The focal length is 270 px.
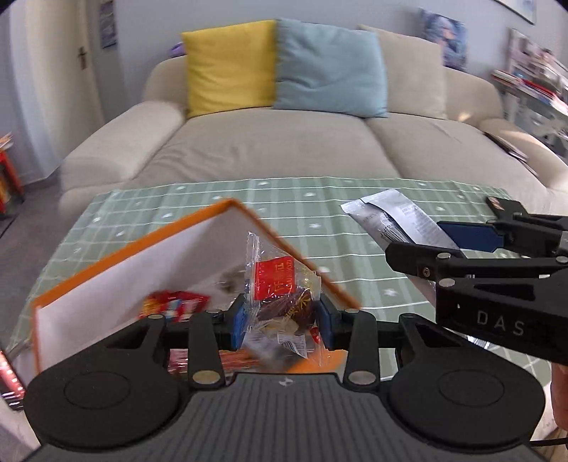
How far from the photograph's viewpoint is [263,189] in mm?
547

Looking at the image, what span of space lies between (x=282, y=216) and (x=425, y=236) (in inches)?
13.25

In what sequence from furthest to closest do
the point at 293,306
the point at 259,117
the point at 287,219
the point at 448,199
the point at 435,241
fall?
the point at 259,117 → the point at 448,199 → the point at 287,219 → the point at 435,241 → the point at 293,306

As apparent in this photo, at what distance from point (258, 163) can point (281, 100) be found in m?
0.453

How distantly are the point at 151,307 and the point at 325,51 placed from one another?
39.48 inches

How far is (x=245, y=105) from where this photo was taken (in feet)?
3.145

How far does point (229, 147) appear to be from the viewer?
2.260 ft

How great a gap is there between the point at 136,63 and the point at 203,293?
145.2 cm

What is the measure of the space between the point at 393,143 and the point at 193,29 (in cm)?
113.3

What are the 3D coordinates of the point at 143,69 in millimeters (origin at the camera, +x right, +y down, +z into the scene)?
(-786, -928, 1089)

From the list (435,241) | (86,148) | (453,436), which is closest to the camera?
(453,436)

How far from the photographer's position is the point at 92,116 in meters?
1.948

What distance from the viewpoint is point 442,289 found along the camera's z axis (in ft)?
0.308

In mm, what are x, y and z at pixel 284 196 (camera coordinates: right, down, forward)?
(-2, -82, 525)

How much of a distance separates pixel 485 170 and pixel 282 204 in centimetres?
67.2

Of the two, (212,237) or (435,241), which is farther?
(212,237)

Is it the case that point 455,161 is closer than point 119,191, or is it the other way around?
point 119,191

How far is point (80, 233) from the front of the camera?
449 millimetres

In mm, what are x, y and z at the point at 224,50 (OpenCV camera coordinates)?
(-243, -744, 843)

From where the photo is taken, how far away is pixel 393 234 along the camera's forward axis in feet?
0.530

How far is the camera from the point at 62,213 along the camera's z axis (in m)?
0.596

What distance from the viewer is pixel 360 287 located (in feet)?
1.185
